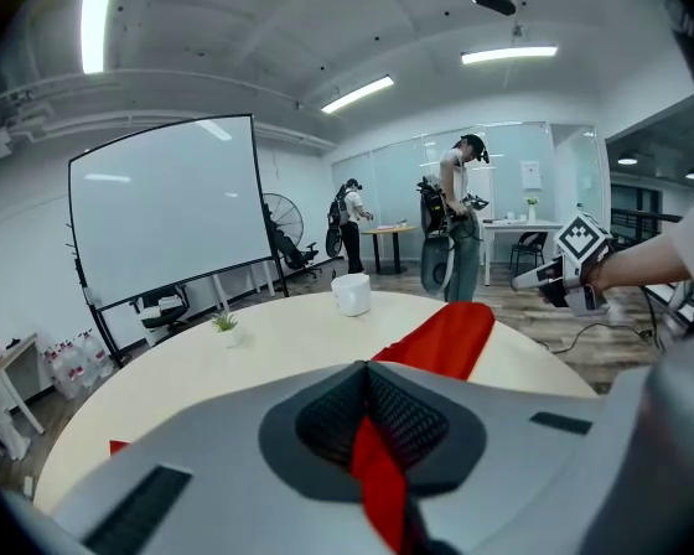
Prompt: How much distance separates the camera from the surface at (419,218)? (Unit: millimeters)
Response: roughly 3273 millimeters

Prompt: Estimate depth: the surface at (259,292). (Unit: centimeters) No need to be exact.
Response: roughly 314 centimeters

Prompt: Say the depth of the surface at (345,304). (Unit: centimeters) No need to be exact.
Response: roughly 46 centimeters

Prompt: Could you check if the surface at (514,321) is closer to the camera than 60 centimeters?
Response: no

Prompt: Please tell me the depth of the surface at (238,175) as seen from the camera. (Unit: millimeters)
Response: roughly 895 millimeters

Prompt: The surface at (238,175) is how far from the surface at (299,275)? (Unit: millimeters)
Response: roughly 2965 millimeters

